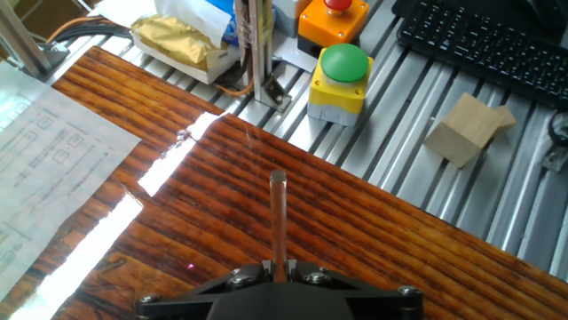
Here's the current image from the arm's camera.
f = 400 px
If a scanner swept across the photo starting from its left edge, which would it reach first, the wooden block at pixel x=464, y=132 or the green push button at pixel x=343, y=58?

The green push button.

If one sentence says the wooden block at pixel x=464, y=132 is not left of centre and another says the wooden block at pixel x=464, y=132 is not right of centre, which sentence is correct, the second or the first?

The first.

If a horizontal line sweeps up the photo from its bottom edge, which would it touch first, the green push button at pixel x=343, y=58 or the wooden block at pixel x=464, y=132?

The wooden block.

Cropping away the half of the image with the keyboard at pixel x=458, y=36, which half would be kept, left or right?

Left.

In OpenGL-style texture coordinates with v = 0 at the bottom of the image, which has the smaller v, the green push button at pixel x=343, y=58 or the wooden block at pixel x=464, y=132?

The wooden block.

